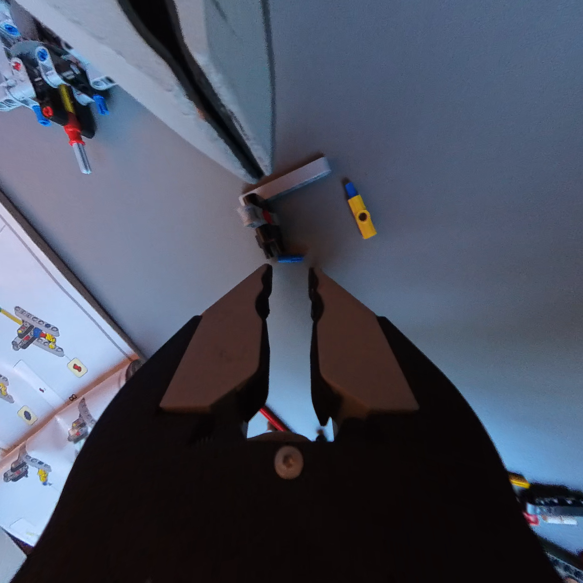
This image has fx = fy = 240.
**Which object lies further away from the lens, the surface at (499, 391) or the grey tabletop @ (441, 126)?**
the surface at (499, 391)

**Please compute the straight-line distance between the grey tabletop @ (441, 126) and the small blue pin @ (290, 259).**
11 cm

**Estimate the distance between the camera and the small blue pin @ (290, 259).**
15 cm

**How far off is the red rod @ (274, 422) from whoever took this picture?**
18 cm

